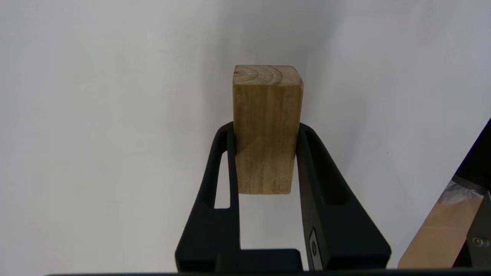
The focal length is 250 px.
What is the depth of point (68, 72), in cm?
14.1
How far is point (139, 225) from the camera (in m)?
0.20
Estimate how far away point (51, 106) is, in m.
0.15
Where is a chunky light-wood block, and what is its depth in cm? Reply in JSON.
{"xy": [268, 84], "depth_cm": 10.0}
